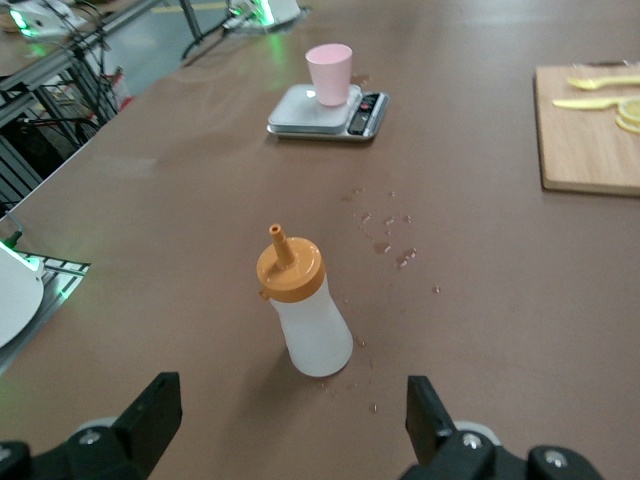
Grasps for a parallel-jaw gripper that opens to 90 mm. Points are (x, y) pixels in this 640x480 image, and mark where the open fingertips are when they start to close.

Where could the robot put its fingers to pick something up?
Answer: [[253, 255], [327, 253]]

